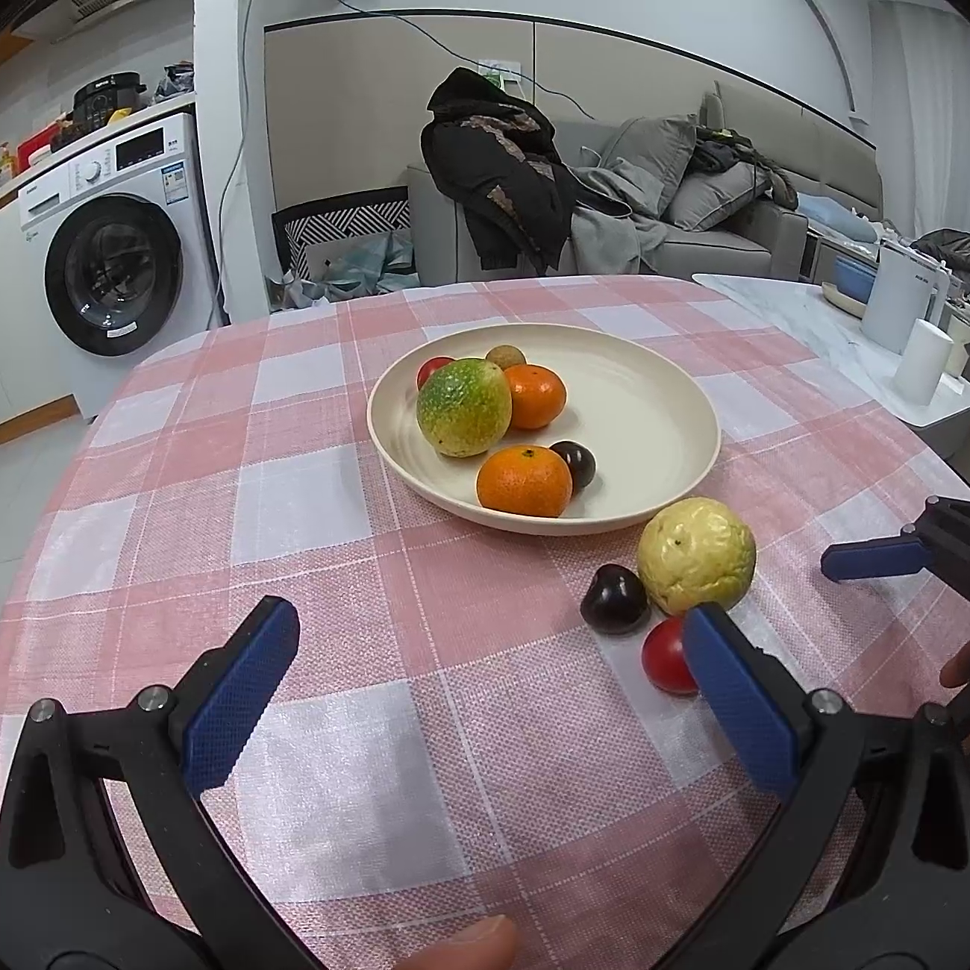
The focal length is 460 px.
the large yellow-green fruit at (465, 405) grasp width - 47 millimeters.
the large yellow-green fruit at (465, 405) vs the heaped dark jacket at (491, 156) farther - The heaped dark jacket.
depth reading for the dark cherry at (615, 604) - 157 millimeters.
